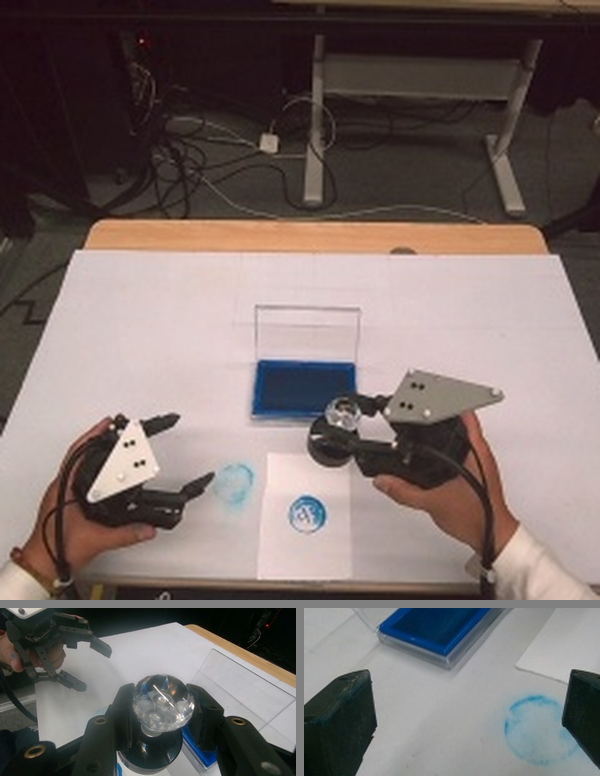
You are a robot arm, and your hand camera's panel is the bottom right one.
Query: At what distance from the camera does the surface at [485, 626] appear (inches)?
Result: about 9.0 in
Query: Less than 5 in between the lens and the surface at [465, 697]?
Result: no
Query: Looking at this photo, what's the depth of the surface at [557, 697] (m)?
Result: about 0.173 m
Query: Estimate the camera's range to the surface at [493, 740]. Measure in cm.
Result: about 16.3 cm
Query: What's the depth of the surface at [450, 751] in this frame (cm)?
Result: about 16.6 cm
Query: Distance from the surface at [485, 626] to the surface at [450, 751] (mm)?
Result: about 118 mm
